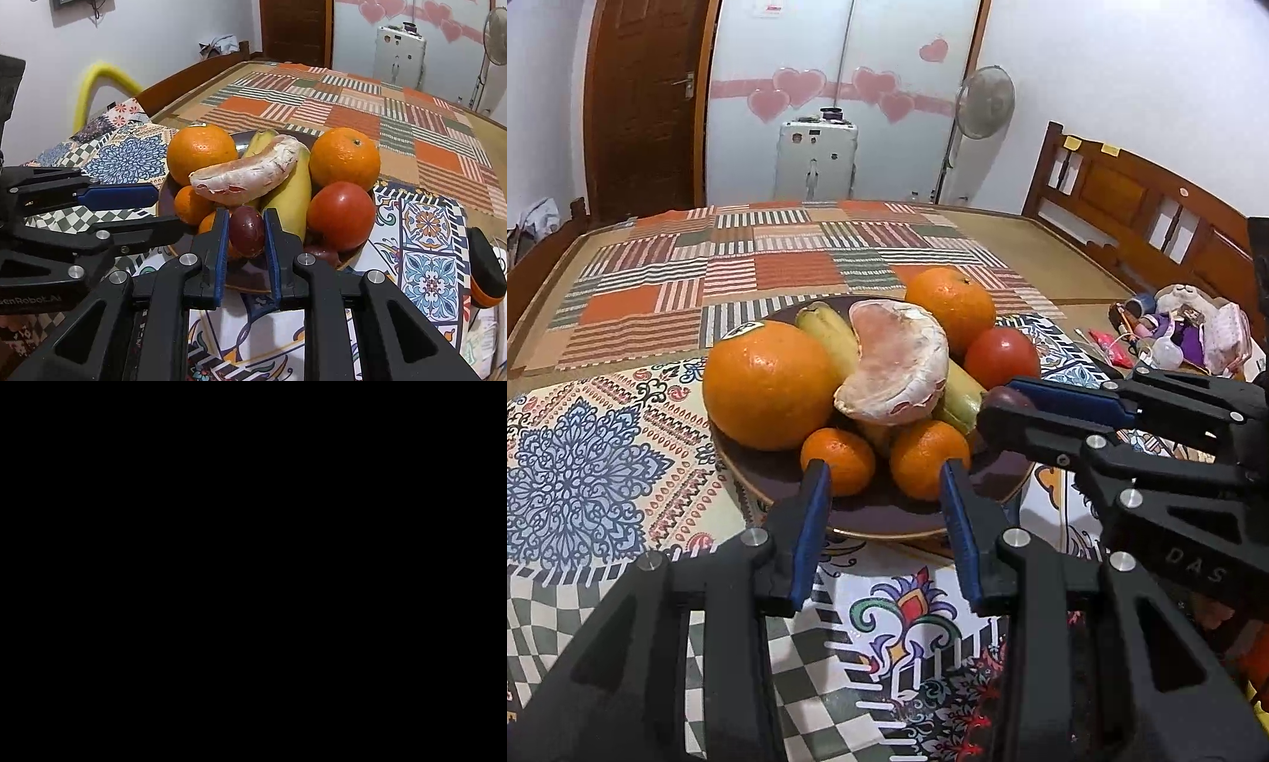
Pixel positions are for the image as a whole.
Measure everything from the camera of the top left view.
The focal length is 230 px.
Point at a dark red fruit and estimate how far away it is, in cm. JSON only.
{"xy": [247, 236], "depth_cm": 10.6}
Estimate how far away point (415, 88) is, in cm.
122.4
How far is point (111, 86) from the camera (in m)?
1.179
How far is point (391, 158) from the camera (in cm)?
52.7
